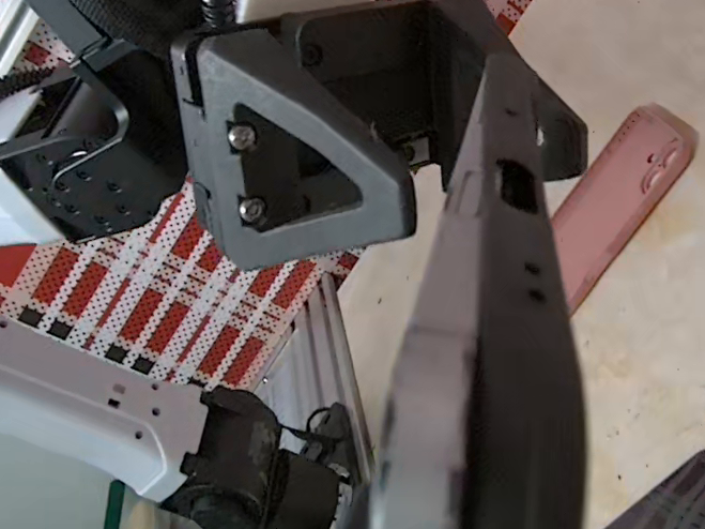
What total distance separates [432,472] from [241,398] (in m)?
0.548

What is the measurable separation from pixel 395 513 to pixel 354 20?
19.1cm

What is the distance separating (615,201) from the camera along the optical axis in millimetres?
487

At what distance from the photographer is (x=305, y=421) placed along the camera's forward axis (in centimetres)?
78.2

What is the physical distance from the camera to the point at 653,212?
0.458 meters

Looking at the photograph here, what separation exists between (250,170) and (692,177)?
33.4 centimetres

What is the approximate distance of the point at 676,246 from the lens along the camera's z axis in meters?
0.429

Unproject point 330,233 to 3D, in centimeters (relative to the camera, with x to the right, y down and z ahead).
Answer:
(-0.5, -0.9, 19.9)

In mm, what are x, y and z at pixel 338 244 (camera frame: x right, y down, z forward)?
(-2, -6, 198)

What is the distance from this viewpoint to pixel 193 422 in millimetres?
566

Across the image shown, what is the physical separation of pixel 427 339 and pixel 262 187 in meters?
0.154

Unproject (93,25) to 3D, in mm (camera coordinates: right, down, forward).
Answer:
(-102, -91, 290)

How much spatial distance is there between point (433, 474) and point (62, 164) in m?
0.307

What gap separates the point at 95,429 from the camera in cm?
53.3

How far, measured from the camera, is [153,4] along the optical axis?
27.3cm

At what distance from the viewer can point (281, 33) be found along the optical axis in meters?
0.224

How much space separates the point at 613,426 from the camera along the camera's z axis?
425 mm
